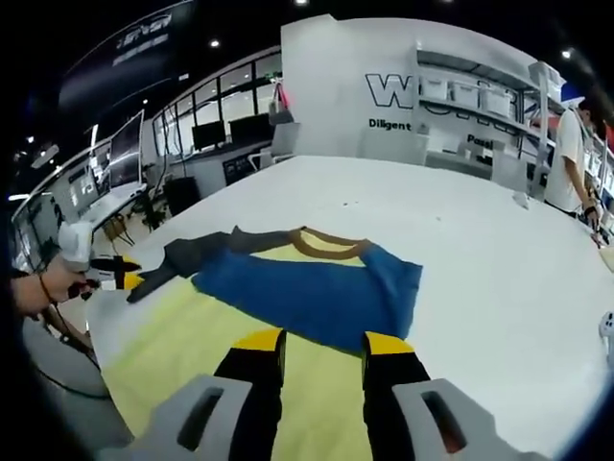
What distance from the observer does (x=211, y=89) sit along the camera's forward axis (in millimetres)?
3098

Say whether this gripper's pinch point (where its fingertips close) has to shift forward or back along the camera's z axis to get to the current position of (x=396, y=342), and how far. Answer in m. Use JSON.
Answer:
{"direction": "back", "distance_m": 0.038}

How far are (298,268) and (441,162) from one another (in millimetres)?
2002

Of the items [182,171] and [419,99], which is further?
[182,171]

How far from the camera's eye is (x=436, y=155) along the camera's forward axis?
5.247ft

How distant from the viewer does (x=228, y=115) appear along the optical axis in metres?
3.34

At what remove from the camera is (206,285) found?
0.867 feet

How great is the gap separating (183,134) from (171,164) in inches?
114.80

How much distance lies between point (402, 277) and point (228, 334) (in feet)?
0.78

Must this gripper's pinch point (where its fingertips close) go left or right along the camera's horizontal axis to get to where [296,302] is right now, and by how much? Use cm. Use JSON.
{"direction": "left", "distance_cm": 3.7}

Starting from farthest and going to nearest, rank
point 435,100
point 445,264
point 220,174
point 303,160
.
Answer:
point 220,174
point 435,100
point 303,160
point 445,264

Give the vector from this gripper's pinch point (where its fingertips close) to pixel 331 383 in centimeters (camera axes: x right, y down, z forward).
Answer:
(0.1, 8.0, 2.9)

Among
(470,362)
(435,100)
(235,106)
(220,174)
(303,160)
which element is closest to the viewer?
(470,362)

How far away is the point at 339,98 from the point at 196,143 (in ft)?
6.49

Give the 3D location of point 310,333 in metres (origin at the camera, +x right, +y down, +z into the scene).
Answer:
(-0.008, 0.102, 0.205)

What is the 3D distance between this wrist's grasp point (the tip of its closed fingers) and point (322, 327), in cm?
9.3

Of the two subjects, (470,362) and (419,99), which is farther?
(419,99)

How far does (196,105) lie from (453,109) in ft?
16.87

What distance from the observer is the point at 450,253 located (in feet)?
1.00

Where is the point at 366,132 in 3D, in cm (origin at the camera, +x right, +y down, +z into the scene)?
(31.5, -71.2, 117.2)

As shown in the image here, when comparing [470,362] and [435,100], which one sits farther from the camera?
[435,100]

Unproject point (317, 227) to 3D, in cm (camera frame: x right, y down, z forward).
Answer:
(-0.2, -2.6, 40.0)

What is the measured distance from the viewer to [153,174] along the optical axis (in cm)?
293.8

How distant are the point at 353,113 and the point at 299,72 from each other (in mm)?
957

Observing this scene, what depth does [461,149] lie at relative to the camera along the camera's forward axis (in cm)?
170.7

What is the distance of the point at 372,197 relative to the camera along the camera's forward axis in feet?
1.69

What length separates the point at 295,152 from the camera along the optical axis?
196.5cm
